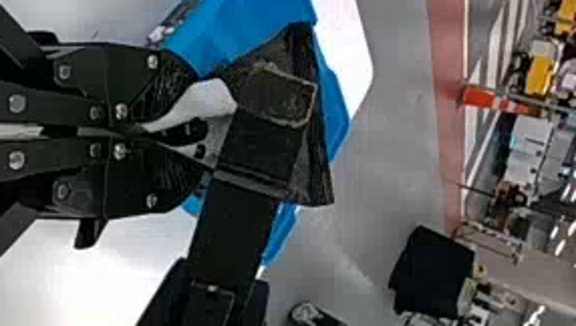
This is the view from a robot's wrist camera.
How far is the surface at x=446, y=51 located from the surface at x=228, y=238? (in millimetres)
4102 millimetres
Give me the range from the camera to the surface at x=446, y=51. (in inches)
151.7 inches
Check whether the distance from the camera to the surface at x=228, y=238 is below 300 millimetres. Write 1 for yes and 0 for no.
1
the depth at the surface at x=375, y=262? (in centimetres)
422.2 centimetres
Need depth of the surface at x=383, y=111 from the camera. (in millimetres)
3091 millimetres
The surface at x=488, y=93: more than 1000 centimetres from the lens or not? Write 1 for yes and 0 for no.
0
